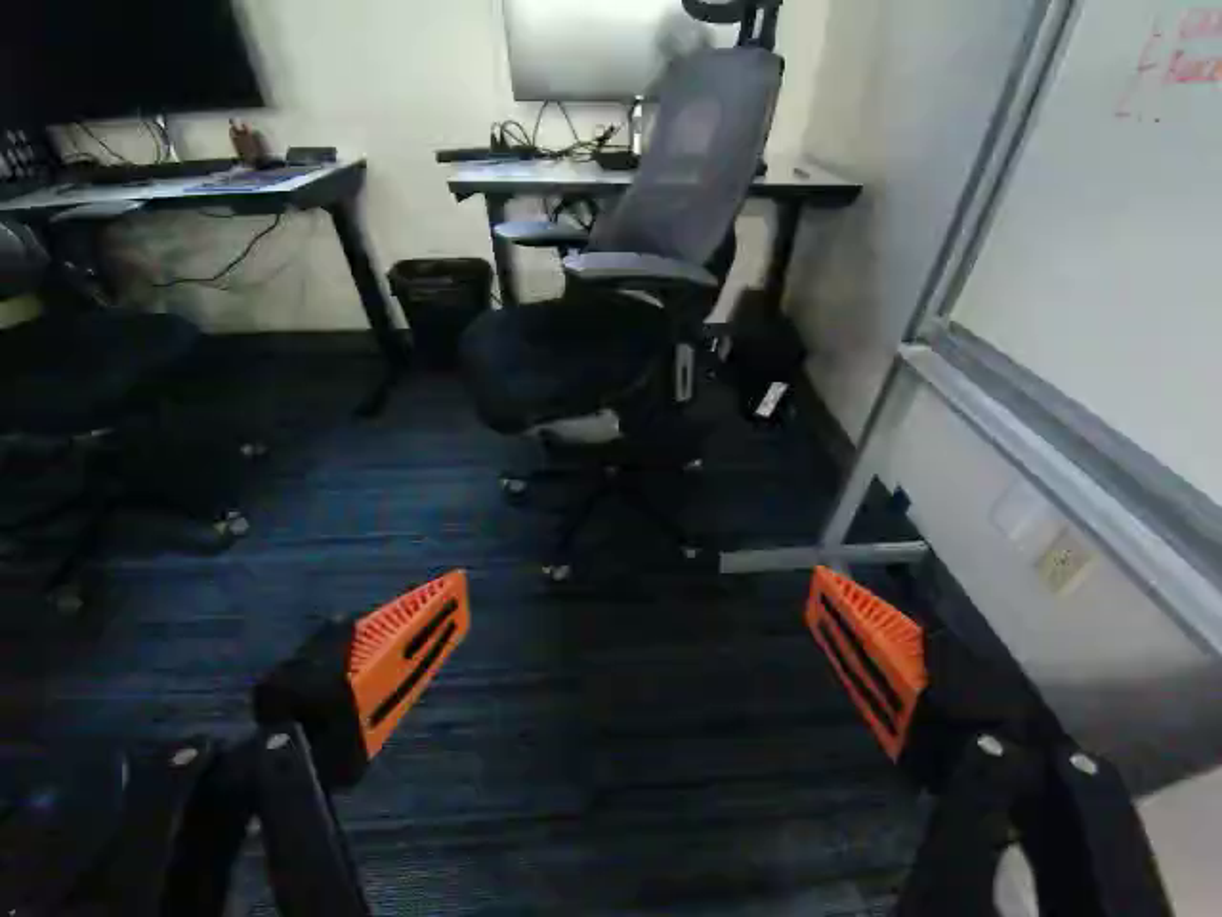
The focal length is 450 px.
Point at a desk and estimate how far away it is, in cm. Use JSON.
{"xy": [814, 186], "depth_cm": 135.9}
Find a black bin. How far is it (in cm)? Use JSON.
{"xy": [443, 297], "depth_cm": 179.7}
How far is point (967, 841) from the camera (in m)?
0.084
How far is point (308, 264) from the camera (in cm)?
189.1
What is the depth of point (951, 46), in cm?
103.9
